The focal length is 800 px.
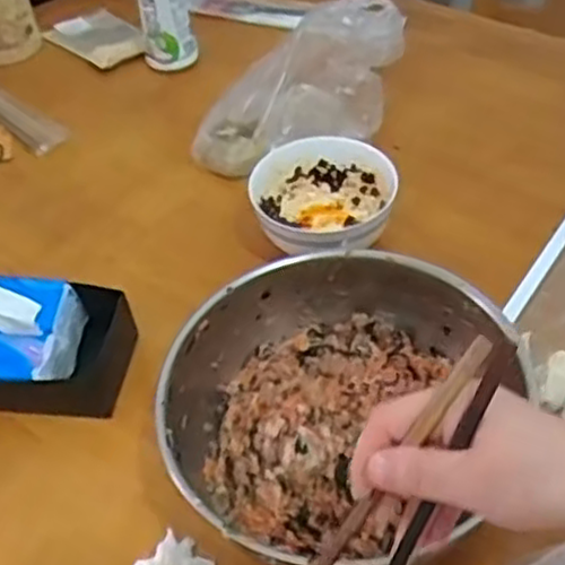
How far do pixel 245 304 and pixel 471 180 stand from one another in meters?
0.31

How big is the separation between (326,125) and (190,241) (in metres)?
0.18

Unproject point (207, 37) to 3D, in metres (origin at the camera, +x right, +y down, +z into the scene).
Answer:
(-0.087, -0.285, 0.939)

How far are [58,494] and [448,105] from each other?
553 mm

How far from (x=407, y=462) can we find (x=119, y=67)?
2.272 ft

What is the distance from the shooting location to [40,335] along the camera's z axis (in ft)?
1.94

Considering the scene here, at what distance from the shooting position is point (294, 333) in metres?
0.61

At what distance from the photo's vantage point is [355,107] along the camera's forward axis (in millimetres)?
775

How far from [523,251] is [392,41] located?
26.2 centimetres

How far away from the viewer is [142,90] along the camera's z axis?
2.857 ft

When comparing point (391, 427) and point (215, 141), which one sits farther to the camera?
point (215, 141)

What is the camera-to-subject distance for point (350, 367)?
0.57 m

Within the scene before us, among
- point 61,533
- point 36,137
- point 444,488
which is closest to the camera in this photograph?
point 444,488

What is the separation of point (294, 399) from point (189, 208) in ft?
0.88

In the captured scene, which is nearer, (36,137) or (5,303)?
(5,303)

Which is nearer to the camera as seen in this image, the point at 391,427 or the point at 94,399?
the point at 391,427

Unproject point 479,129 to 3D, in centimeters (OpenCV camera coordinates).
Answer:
(20.6, -16.0, 82.5)

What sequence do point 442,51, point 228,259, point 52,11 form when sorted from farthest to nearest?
point 52,11 → point 442,51 → point 228,259

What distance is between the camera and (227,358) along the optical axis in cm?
59.5

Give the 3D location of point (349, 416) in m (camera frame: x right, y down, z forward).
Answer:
(0.047, 0.093, 0.555)

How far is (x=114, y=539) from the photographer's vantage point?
54.5 cm

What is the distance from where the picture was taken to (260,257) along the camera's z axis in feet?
2.38

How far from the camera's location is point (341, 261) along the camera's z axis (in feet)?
1.91
